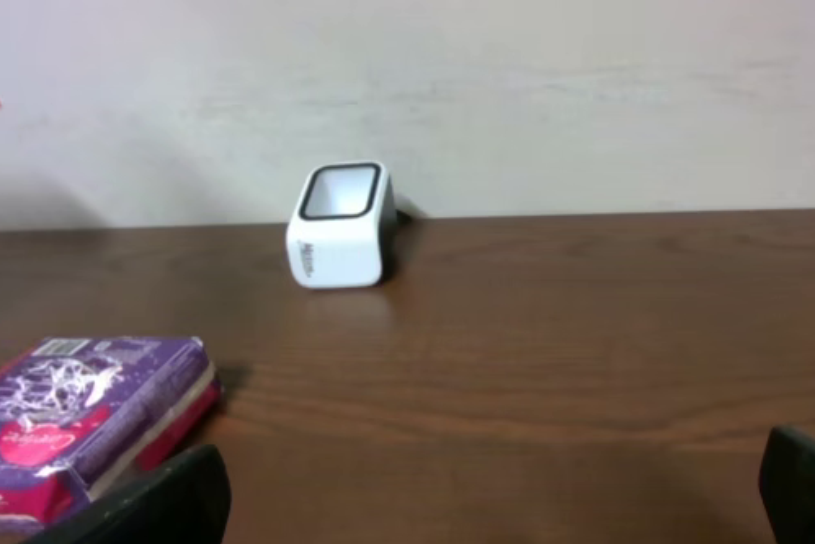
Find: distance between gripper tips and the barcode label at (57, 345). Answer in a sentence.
Measured at the fingertips, my distance to the barcode label at (57, 345) is 38.4 centimeters.
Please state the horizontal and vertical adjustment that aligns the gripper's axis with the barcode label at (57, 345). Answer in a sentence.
Aligning the claw with the barcode label at (57, 345) in the gripper's own frame takes 28.7 centimeters to the left and 10.8 centimeters down.
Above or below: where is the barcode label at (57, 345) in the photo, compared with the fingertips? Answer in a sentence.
The barcode label at (57, 345) appears above the fingertips in the photo.
